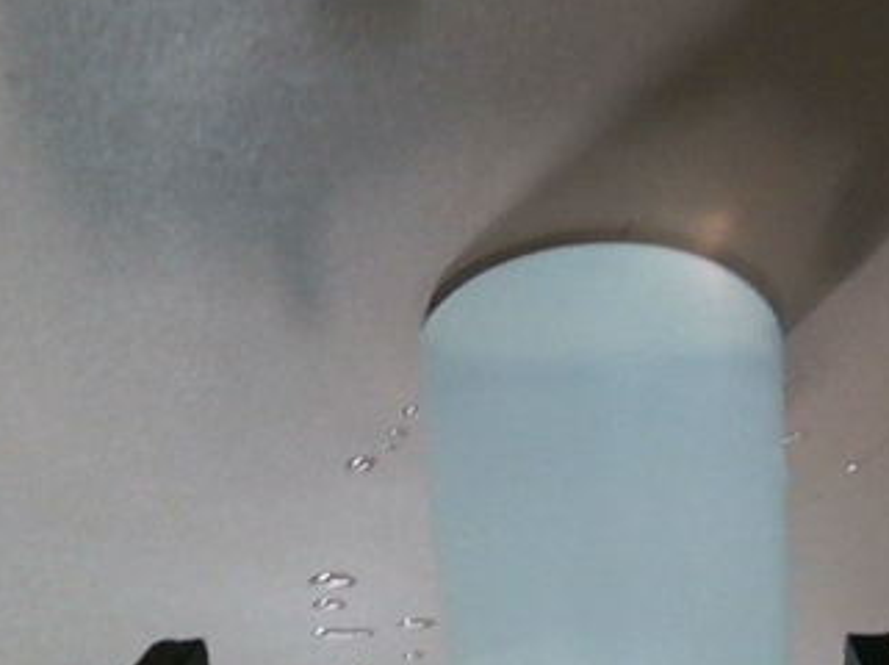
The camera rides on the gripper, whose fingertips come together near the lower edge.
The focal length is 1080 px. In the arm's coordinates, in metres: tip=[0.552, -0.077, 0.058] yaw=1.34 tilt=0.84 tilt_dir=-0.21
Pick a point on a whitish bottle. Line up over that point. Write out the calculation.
Whitish bottle: at (613, 561)
Spot straight below the gripper: (531, 649)
Gap right in the image ≈ 0.014 m
Gap up in the image ≈ 0.007 m
Image right, in the arm's axes = (cos(yaw), sin(yaw)) = (cos(1.34), sin(1.34)) = (0.229, 0.973)
Image up, in the arm's axes = (-sin(yaw), cos(yaw)) = (-0.973, 0.229)
Move = gap right × image right + gap up × image up = 0.014 × (0.229, 0.973) + 0.007 × (-0.973, 0.229) = (-0.004, 0.015) m
Target = tip + move = (0.552, -0.077) + (-0.004, 0.015) = (0.548, -0.062) m
Length of the move = √((-0.004)² + 0.015²) = 0.016 m
Lined up before moving (within 0.02 m)? 0.016 < 0.02, so yes
